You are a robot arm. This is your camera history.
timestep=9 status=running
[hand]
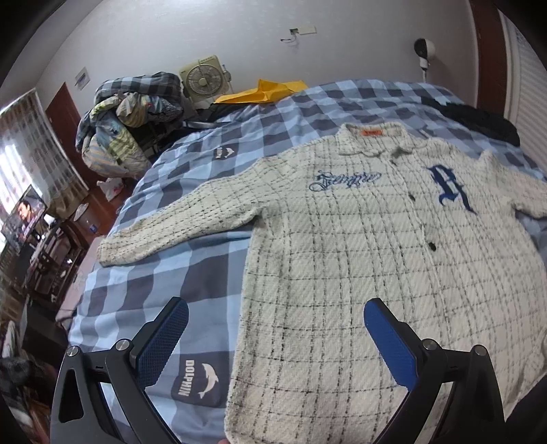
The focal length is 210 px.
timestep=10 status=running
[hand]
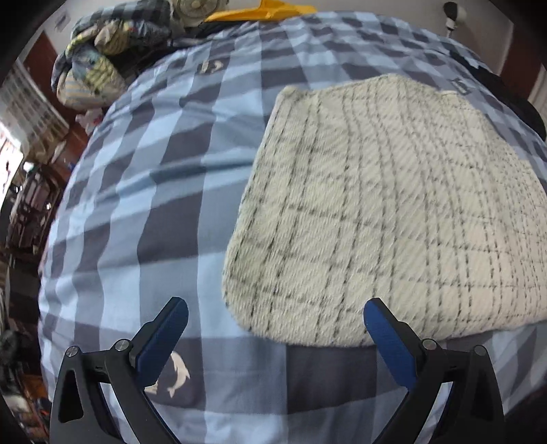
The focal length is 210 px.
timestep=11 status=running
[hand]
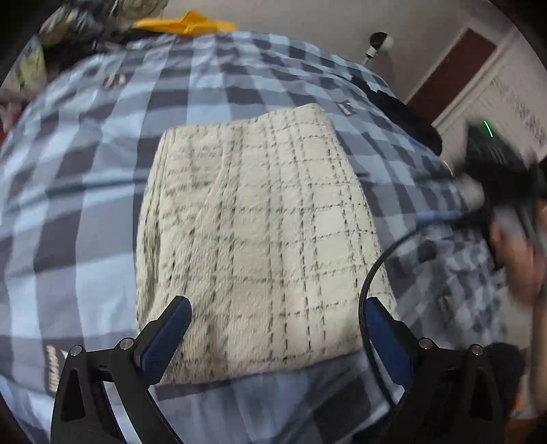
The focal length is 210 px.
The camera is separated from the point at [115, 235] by 18.2 centimetres.
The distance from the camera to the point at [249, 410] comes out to 15.6 centimetres.
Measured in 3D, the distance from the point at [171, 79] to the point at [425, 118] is 267.0 centimetres.
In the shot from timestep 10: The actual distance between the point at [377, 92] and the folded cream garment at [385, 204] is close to 20.9 centimetres.
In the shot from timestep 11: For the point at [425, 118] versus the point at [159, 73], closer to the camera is the point at [159, 73].
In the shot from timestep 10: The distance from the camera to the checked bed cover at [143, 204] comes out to 22.9 centimetres.
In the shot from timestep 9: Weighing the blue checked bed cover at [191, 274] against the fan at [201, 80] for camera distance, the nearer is the blue checked bed cover.
